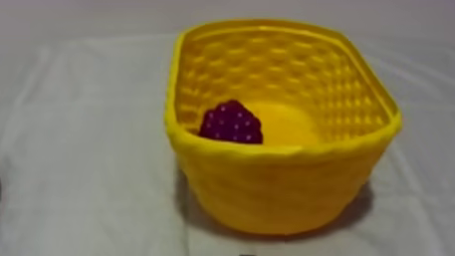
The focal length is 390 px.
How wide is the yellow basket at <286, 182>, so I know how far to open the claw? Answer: ~15.7 cm
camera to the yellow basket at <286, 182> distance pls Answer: ~26.0 cm
